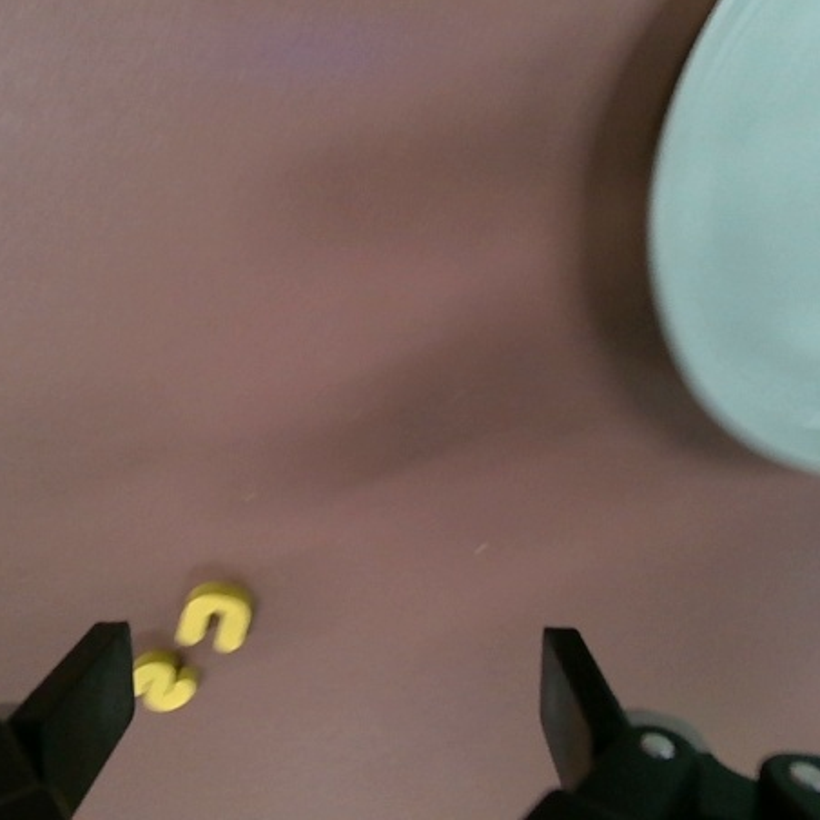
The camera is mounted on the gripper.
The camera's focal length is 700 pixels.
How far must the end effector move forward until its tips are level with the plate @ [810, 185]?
Roughly 71 mm

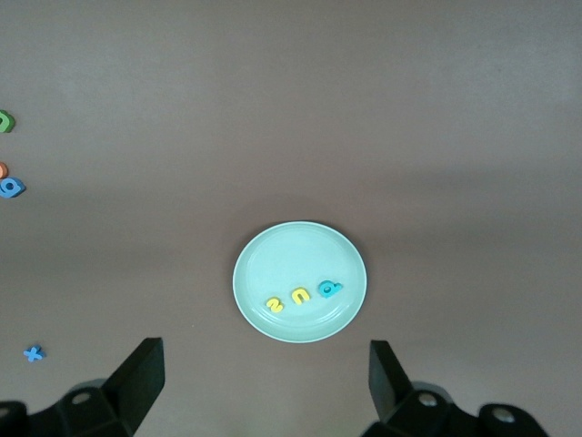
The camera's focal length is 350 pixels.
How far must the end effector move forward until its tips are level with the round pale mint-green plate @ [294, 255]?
Roughly 366 mm

